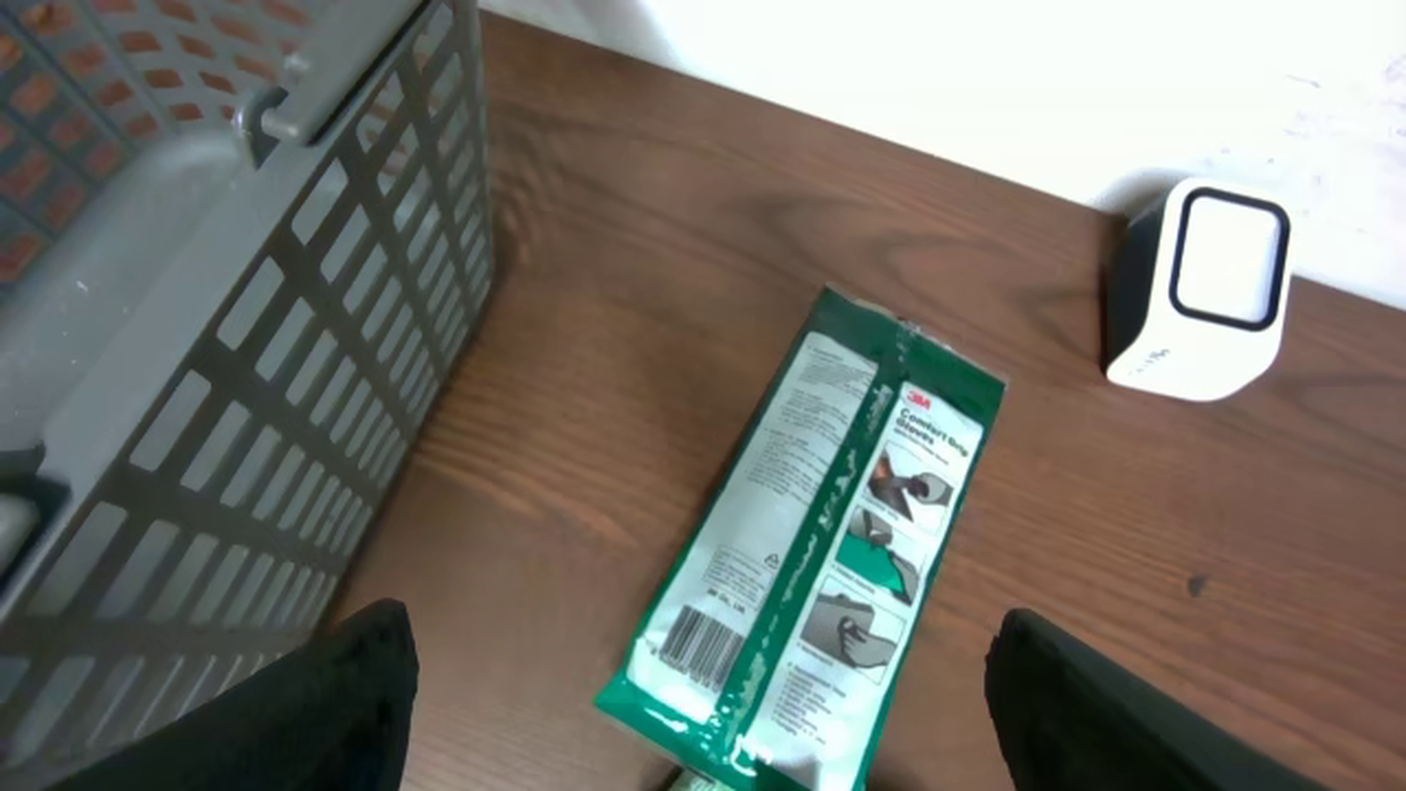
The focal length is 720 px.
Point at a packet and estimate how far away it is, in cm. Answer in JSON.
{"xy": [750, 684], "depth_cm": 36.2}
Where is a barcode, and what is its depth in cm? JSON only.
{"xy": [699, 649], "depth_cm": 36.6}
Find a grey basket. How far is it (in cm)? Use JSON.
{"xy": [231, 427], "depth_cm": 20.8}
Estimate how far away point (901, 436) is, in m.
0.444
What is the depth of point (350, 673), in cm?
7.9
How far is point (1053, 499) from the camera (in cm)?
45.3
